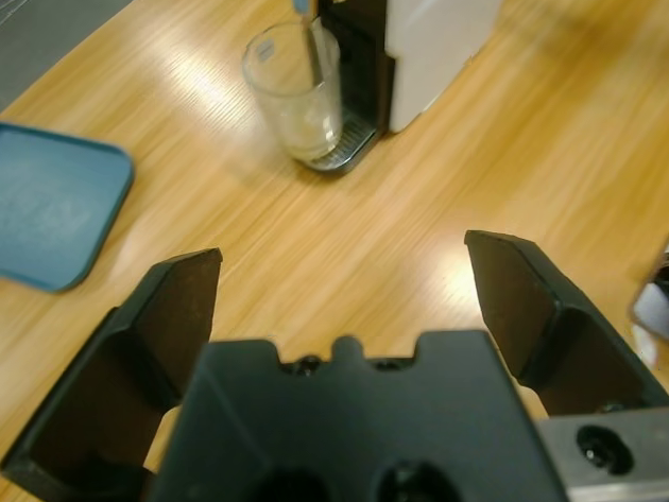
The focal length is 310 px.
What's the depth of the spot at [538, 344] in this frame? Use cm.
7.7 centimeters
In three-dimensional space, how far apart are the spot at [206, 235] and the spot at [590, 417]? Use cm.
33.2 centimeters
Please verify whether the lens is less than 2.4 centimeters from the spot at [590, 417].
nope
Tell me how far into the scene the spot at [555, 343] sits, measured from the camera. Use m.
0.075 meters
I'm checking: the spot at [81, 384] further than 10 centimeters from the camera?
nope
